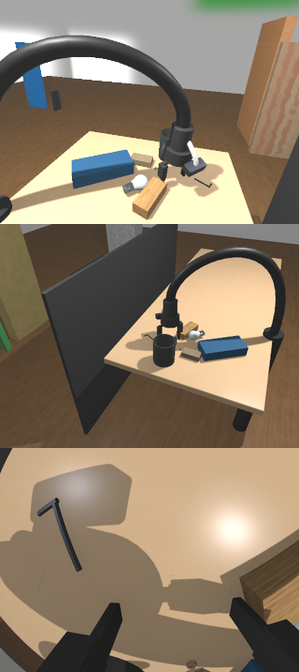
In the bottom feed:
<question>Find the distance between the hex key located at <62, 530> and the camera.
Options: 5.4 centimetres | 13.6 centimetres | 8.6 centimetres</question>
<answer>8.6 centimetres</answer>
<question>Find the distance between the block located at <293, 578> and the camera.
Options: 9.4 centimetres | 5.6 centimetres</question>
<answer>5.6 centimetres</answer>
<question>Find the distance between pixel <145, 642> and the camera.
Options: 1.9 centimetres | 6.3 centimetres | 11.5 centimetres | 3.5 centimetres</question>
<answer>11.5 centimetres</answer>
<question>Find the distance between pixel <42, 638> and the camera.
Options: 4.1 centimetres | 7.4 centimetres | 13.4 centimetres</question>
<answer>13.4 centimetres</answer>
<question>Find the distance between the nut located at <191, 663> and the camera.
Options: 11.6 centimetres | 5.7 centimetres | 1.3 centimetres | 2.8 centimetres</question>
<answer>11.6 centimetres</answer>
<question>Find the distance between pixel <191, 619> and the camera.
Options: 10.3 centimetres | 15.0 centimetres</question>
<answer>10.3 centimetres</answer>
